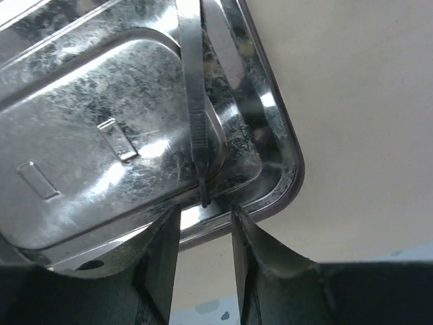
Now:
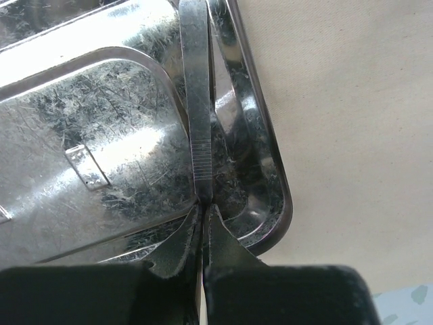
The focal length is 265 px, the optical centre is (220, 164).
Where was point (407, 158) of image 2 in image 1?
[414, 109]
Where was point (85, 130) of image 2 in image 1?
[114, 105]
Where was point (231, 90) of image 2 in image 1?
[238, 56]
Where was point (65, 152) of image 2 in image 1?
[99, 127]
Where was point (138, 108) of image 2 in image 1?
[158, 82]
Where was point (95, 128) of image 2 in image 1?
[123, 103]
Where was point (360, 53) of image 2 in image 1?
[355, 10]
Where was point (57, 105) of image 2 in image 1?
[90, 85]
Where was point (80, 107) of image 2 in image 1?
[109, 85]
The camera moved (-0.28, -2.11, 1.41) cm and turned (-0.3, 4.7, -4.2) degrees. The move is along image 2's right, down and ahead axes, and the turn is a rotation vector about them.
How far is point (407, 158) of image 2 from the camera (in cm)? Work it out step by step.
Same point in image 1: (414, 109)
Lens distortion: small
Corrected for the turn = (414, 109) rotated by (0.3, -4.7, 4.2) degrees = (386, 123)
Disparity in y = 123 - 158 = -35 px
Pixels from centre = 123 - 164 = -41 px
Depth = (focal length * move down - pixels from centre * move ahead) / disparity = (265 * (-2.11) - (-41) * 1.41) / (-35) = (-559.15 - (-57.81)) / (-35) = -501.34 / (-35) = 14.3 cm
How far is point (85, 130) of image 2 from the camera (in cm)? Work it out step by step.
Same point in image 1: (114, 105)
Lens distortion: small
Corrected for the turn = (114, 105) rotated by (0.3, -4.7, 4.2) degrees = (93, 93)
Disparity in y = 93 - 130 = -37 px
Pixels from centre = 93 - 164 = -71 px
Depth = (focal length * move down - pixels from centre * move ahead) / disparity = (265 * (-2.11) - (-71) * 1.41) / (-37) = (-559.15 - (-100.11)) / (-37) = -459.04 / (-37) = 12.4 cm
